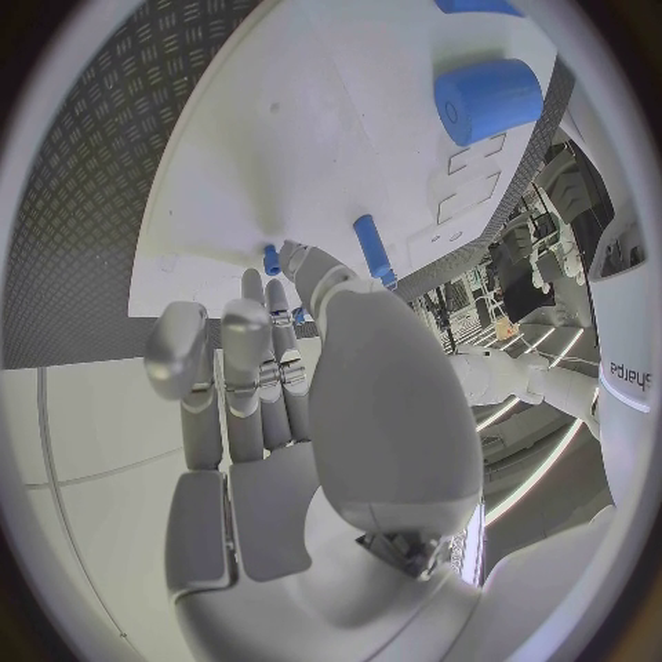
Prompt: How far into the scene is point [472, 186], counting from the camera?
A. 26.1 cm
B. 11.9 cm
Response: B

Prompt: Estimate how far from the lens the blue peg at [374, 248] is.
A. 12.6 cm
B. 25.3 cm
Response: A

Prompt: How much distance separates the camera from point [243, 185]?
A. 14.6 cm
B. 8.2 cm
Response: B

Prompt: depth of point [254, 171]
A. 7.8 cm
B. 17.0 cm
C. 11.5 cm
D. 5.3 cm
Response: A

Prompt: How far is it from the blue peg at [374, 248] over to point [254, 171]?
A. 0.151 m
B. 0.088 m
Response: B

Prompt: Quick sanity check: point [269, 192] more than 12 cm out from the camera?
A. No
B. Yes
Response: A

